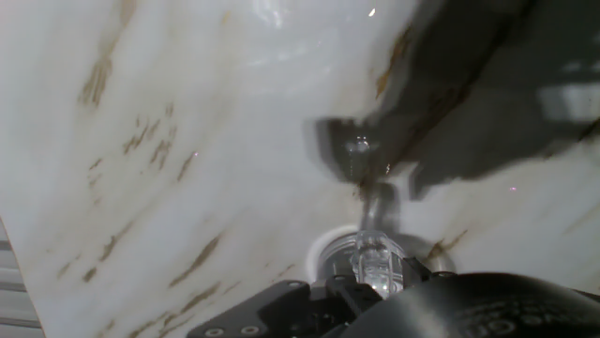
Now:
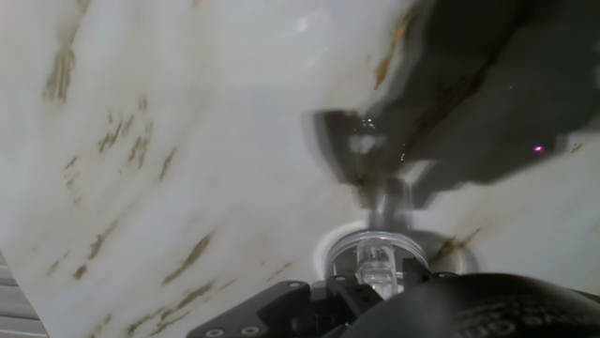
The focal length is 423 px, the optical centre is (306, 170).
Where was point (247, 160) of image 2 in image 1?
[259, 163]
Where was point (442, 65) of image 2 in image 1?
[431, 79]
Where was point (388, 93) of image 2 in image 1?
[384, 104]
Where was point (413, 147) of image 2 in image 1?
[407, 153]
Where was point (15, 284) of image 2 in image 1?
[23, 290]
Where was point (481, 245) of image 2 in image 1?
[467, 247]
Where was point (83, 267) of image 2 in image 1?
[93, 269]
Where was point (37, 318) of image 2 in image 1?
[38, 326]
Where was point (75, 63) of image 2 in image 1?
[111, 71]
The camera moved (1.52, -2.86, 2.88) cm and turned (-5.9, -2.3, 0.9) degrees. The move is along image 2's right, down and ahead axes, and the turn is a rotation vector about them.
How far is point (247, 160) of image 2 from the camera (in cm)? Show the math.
Same point in image 1: (259, 163)
Lens distortion: small
Without the rotation = (259, 163) rotated by (5.9, 2.3, -0.9) degrees = (275, 120)
Parallax in y = 120 - 160 = -40 px
Pixels from centre = 120 - 170 = -50 px
Depth = (focal length * move down - pixels from centre * move ahead) / parallax = (423 * (-2.86) - (-50) * 2.88) / (-40) = (-1209.78 - (-144)) / (-40) = -1065.78 / (-40) = 26.6 cm
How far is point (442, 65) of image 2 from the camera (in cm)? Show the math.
Same point in image 1: (431, 79)
Lens distortion: small
Without the rotation = (431, 79) rotated by (5.9, 2.3, -0.9) degrees = (452, 29)
Parallax in y = 29 - 65 = -36 px
Pixels from centre = 29 - 170 = -141 px
Depth = (focal length * move down - pixels from centre * move ahead) / parallax = (423 * (-2.86) - (-141) * 2.88) / (-36) = (-1209.78 - (-406.08)) / (-36) = -803.7 / (-36) = 22.3 cm
